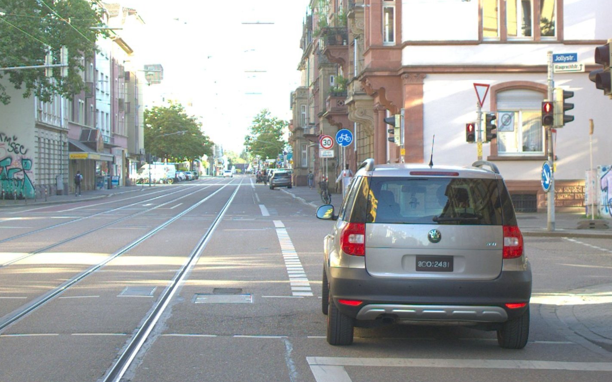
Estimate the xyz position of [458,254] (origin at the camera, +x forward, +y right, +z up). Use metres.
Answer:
(12.40, 1.28, -0.53)

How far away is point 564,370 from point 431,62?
3683 cm

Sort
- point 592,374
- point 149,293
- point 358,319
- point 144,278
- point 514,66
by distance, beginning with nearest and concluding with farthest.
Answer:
point 592,374
point 358,319
point 149,293
point 144,278
point 514,66

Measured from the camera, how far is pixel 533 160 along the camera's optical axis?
48559 mm

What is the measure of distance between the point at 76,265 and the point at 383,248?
41.5ft

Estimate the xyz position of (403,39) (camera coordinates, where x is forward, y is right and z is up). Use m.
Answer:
(50.29, 3.33, 5.14)

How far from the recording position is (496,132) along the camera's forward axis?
1910 inches

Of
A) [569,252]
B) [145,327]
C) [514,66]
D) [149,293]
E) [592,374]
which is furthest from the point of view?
[514,66]

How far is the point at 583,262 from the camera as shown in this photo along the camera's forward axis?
24167 millimetres

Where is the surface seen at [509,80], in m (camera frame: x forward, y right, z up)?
(48.52, 6.71, 3.61)

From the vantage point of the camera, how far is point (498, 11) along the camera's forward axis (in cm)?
5361

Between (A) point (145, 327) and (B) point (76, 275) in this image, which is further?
(B) point (76, 275)

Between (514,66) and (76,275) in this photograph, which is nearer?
(76,275)

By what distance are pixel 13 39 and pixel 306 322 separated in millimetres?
60124

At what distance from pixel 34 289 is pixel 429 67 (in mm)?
30306

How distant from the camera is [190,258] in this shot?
25.6 metres

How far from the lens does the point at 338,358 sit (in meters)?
12.6

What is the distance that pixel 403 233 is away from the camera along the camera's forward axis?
12.4 m

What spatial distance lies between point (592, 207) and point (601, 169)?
393 centimetres

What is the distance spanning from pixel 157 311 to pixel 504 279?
5030mm

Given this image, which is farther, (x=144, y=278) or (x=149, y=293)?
(x=144, y=278)

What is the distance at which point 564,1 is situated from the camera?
177 ft

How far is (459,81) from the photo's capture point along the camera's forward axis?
159 feet
